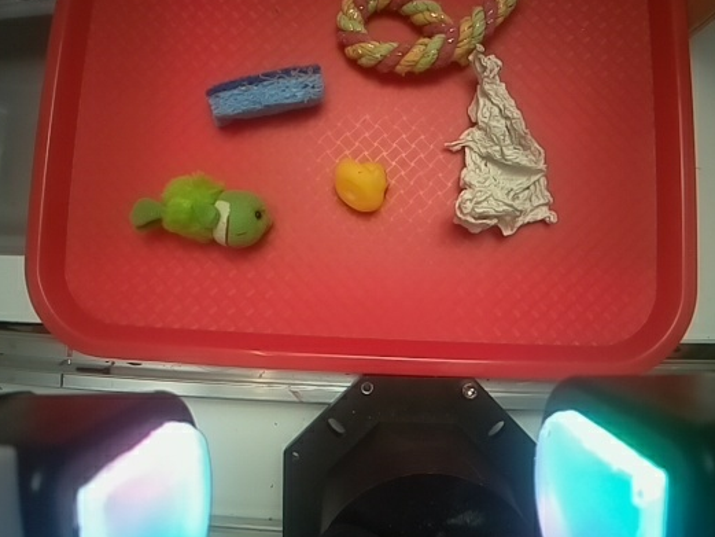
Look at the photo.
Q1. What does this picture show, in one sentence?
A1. A wrist or gripper camera looks down at a red tray holding a few small items, including a green plush toy, a blue sponge-like piece and a colorful twisted rope.

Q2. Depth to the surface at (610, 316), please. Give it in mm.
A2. Around 280mm.

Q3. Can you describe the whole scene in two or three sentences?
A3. A red tray with rounded corners holds a green fish-like plush toy, a blue sponge-like piece, a small yellow object, a crumpled whitish piece of material and a multicolored twisted rope. Along the bottom of the view are dark gripper parts, with a glowing pinkish-white surface on the left and a glowing teal one on the right. Pale and metallic surfaces are visible around the tray.

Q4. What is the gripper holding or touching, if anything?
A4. Nothing that can be seen

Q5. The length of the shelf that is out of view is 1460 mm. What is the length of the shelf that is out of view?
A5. 1460 mm

